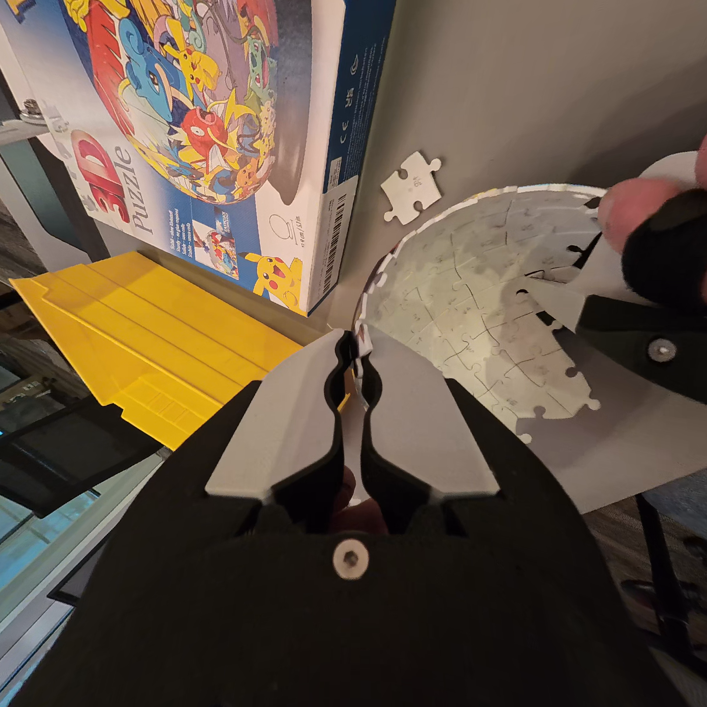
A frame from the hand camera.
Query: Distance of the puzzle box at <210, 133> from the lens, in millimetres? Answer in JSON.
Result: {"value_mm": 147}
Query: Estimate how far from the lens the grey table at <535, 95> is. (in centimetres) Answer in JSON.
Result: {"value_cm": 12.7}
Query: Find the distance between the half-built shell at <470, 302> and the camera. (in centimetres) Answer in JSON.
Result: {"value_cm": 17.8}
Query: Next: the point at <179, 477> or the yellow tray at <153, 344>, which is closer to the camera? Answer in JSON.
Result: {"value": "point at <179, 477>"}
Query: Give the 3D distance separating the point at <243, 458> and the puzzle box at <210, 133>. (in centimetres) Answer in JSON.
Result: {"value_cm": 16.1}
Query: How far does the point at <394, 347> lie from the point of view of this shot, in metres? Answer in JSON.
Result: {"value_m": 0.109}
